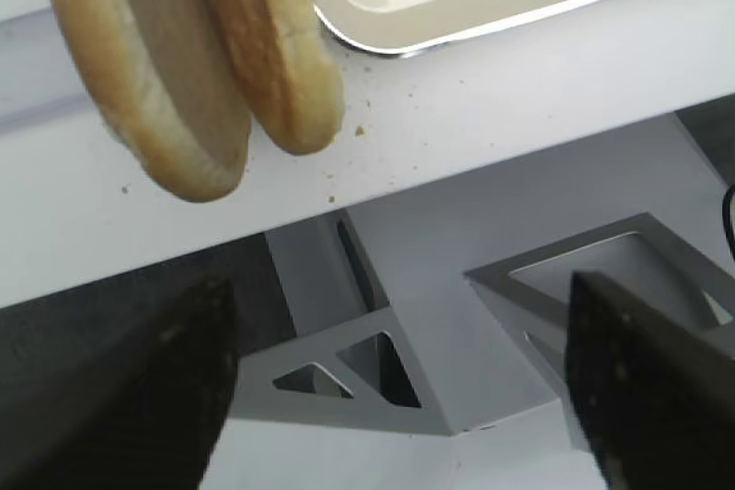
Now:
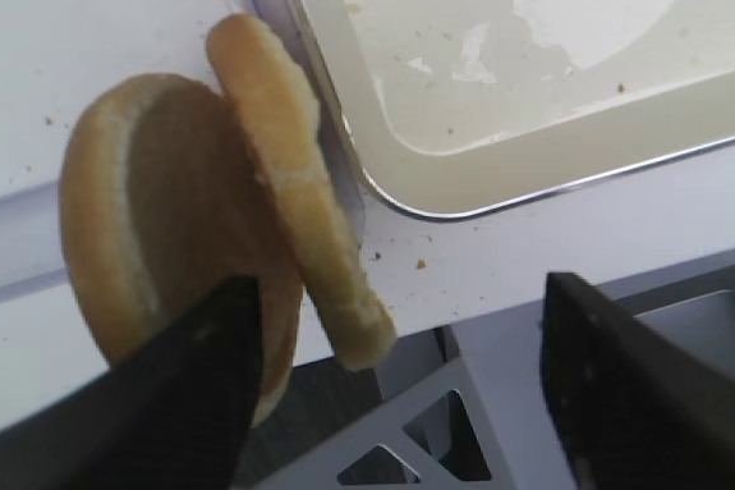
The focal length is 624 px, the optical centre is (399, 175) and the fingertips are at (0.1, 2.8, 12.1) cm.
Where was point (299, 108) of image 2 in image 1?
out of view
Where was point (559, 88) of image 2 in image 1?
out of view
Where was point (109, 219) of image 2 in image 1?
out of view
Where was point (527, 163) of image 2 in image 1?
[458, 13]
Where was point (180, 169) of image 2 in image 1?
out of view
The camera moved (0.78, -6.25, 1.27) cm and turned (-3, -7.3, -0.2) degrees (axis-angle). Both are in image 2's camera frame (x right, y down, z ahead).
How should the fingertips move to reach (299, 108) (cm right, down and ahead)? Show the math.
Same point in image 1: out of view, so can't triangulate
Depth by eye: about 11.8 cm
Right of the camera = (x - centre x) * depth / focal length = (299 - 399) * 11.8 / 624 = -1.9 cm
Down from the camera = (y - centre y) * depth / focal length = (108 - 175) * 11.8 / 624 = -1.3 cm
Offset = (right, down, depth) - fingertips = (-1.9, -1.3, 11.8) - (0.1, 2.8, 12.1) = (-2.0, -4.1, -0.3) cm
Between the fingers? no
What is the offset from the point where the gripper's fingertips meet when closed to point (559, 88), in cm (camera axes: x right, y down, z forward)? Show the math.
Same point in image 1: out of view, so can't triangulate
Depth by eye: about 19.6 cm
Right of the camera = (x - centre x) * depth / focal length = (559 - 399) * 19.6 / 624 = 5.0 cm
Down from the camera = (y - centre y) * depth / focal length = (88 - 175) * 19.6 / 624 = -2.7 cm
Offset = (right, down, depth) - fingertips = (5.0, -2.7, 19.6) - (0.1, 2.8, 12.1) = (4.9, -5.5, 7.5) cm
Between the fingers? no
